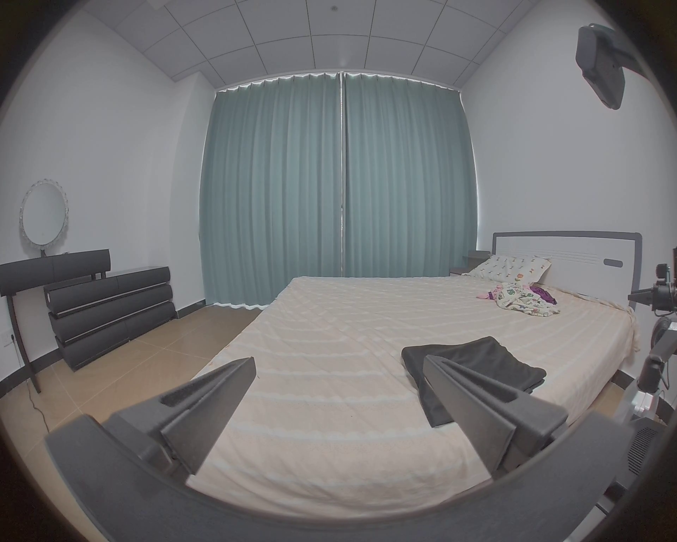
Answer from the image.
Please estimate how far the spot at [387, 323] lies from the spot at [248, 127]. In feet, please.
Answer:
8.1 ft
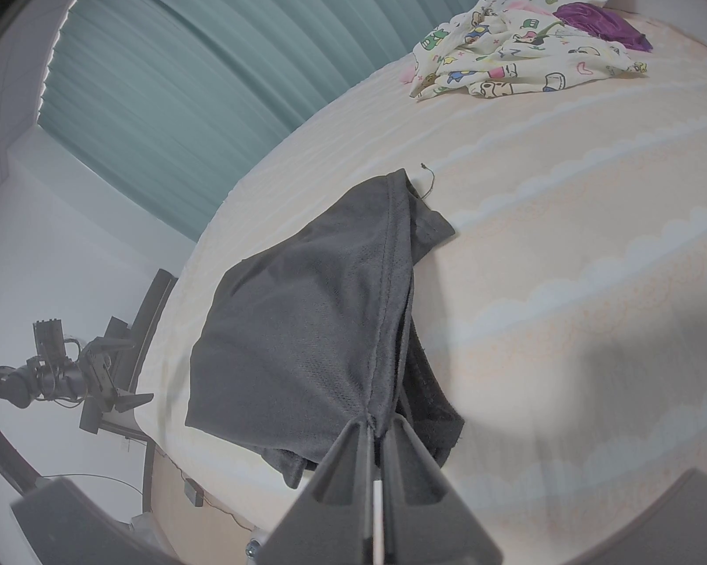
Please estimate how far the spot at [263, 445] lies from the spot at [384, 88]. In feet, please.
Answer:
2.4 ft
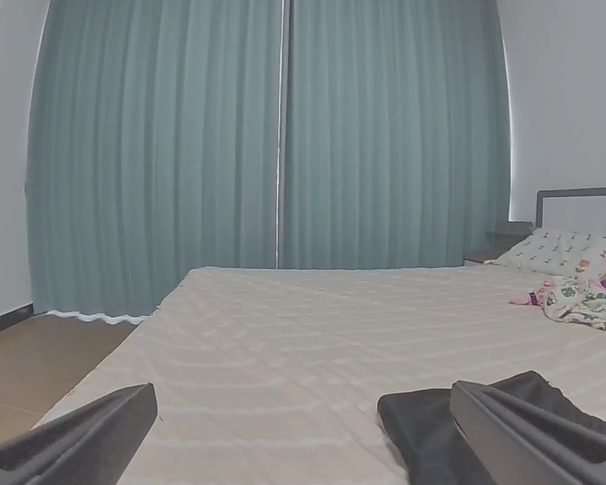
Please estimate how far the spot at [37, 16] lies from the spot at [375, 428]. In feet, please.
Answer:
9.2 ft
